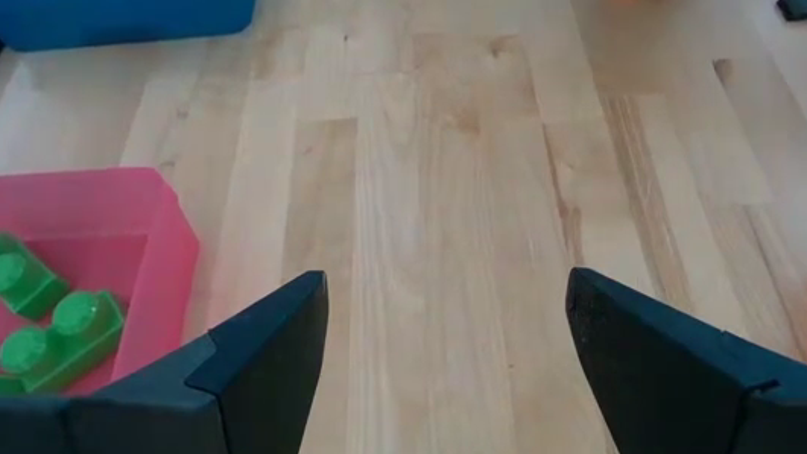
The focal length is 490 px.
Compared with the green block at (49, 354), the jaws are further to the right in the image.
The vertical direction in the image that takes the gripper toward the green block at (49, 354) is down.
